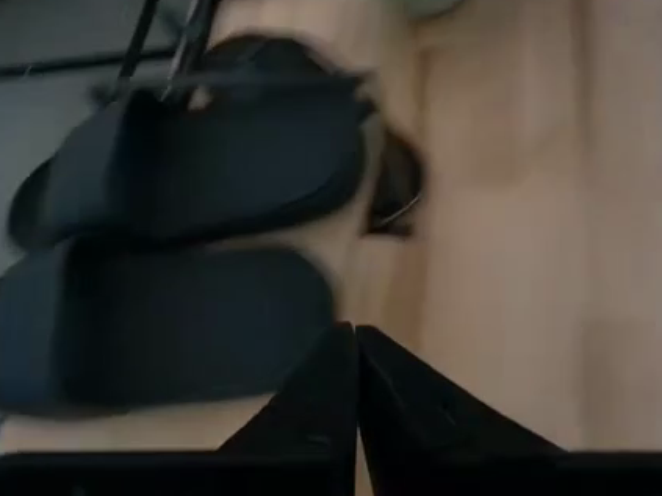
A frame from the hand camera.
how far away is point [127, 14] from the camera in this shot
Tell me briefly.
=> Roughly 2.297 m from the viewpoint.
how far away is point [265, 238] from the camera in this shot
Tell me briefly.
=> Roughly 0.280 m from the viewpoint.
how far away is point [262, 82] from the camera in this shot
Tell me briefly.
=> Roughly 0.310 m from the viewpoint.
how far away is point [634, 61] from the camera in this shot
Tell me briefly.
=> Roughly 0.433 m from the viewpoint.
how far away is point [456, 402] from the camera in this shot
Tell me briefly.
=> Roughly 0.070 m from the viewpoint.
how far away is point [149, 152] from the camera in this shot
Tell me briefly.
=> Roughly 0.293 m from the viewpoint.
